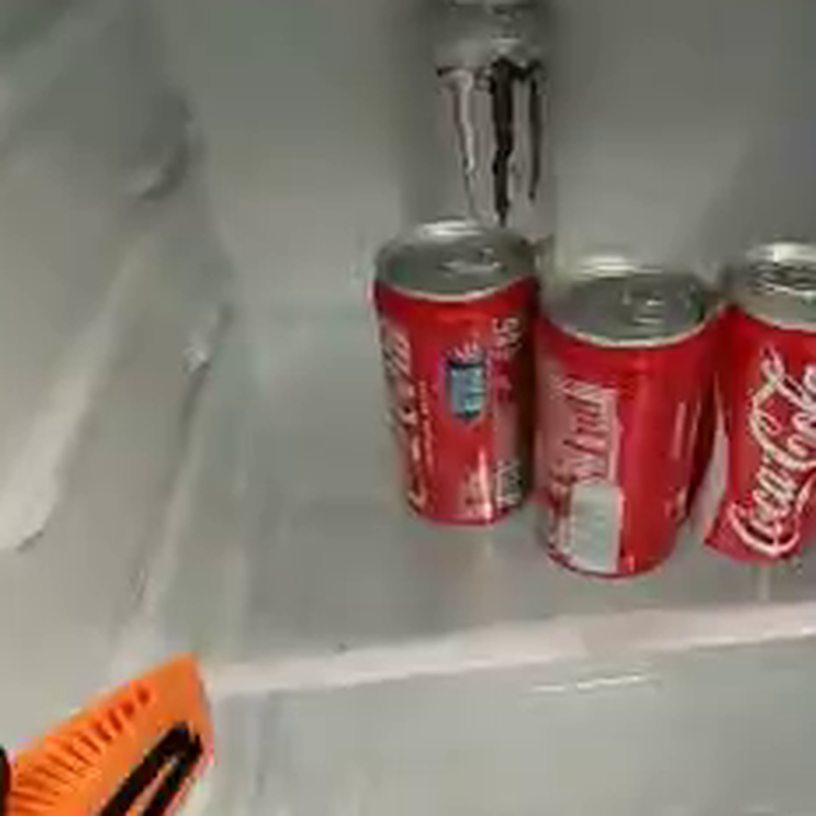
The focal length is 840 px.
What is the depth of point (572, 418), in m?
0.263
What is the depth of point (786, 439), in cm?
27.2
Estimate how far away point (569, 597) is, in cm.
30.1
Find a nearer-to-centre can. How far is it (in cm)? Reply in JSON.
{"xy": [621, 341], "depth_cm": 24.6}
